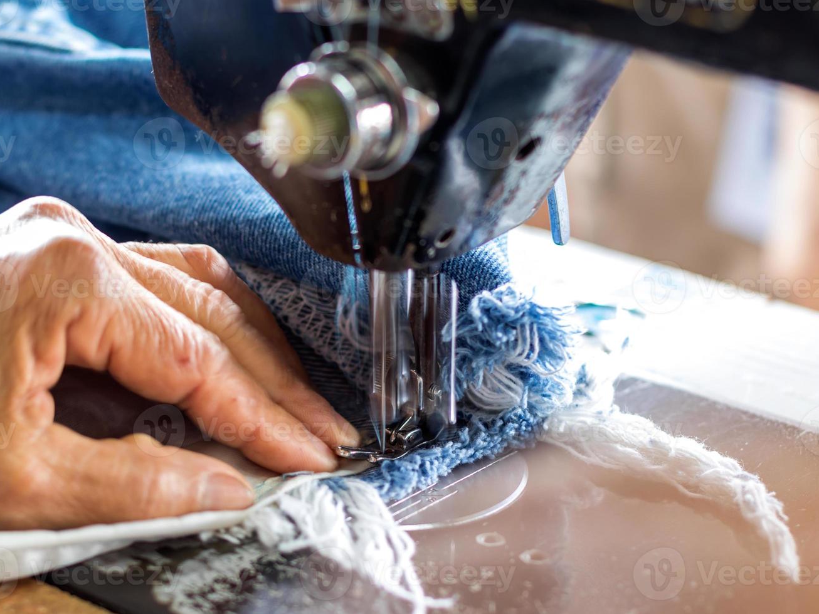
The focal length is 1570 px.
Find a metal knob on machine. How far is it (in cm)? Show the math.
Location: (343, 116)
Endpoints: (252, 136), (433, 101)
Span in the image = √((433 − 252)² + (136 − 101)²) = 184 px
Actual span ≈ 4.2 cm
Distance = focal length × actual span ÷ span in the image = 1570 × 4.2 ÷ 184 = 35.8 cm
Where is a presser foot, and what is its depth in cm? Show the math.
Location: (394, 443)
Endpoints: (337, 455), (441, 433)
Span in the image = √((441 − 337)² + (455 − 433)²) = 106 px
Actual span ≈ 2.9 cm
Distance = focal length × actual span ÷ span in the image = 1570 × 2.9 ÷ 106 = 43.0 cm
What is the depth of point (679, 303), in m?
0.566
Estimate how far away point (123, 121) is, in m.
0.567
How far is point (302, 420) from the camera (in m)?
0.430
